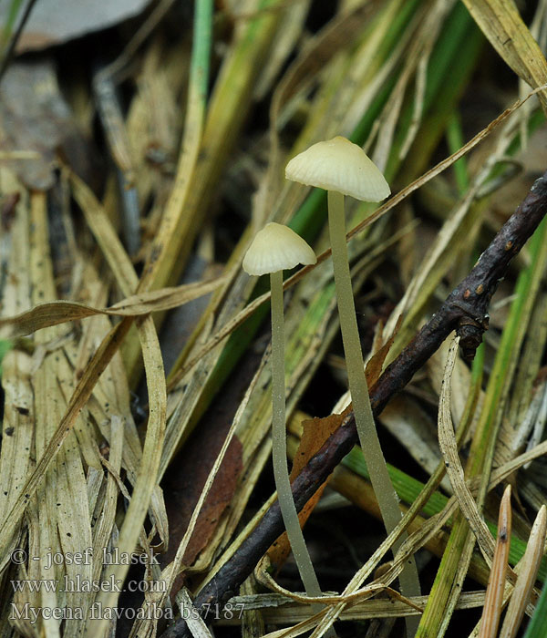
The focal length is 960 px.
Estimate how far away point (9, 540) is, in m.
0.104
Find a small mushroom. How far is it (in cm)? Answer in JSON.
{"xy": [359, 185], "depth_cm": 9.5}
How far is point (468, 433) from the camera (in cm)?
12.0
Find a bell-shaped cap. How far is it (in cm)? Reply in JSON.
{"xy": [339, 169], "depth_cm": 9.5}
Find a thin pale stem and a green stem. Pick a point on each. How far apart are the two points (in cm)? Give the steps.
Thin pale stem: pixel (281, 443), depth ~ 10.4 cm
Green stem: pixel (361, 387), depth ~ 10.1 cm
Offset across the image ~ 1.1 cm
Depth offset = 10.4 - 10.1 = 0.3 cm
Straight-line distance = sqrt(offset across the image**2 + depth offset**2) = sqrt(1.1**2 + 0.3**2) = 1.1 cm
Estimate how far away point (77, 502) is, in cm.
10.7
